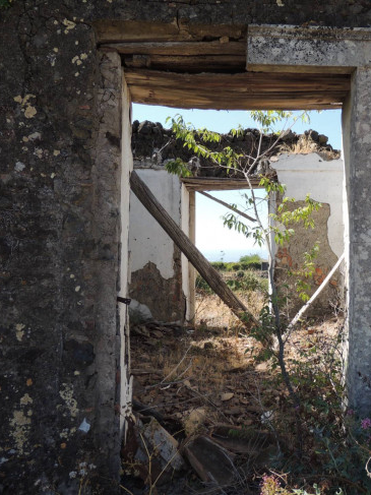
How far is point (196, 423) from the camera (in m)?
3.58
